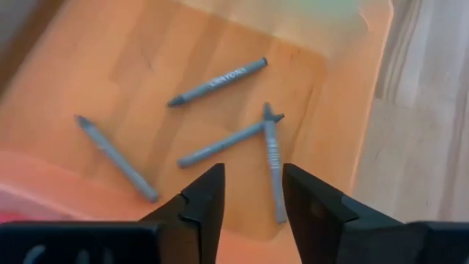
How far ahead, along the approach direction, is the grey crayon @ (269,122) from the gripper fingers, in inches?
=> 3.1
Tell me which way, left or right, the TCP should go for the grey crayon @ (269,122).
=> right
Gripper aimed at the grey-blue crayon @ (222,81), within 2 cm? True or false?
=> False
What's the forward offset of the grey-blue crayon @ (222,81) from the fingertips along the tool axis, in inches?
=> 3.7
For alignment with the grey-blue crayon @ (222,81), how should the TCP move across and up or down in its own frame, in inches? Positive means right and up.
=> -0.8, 1.2
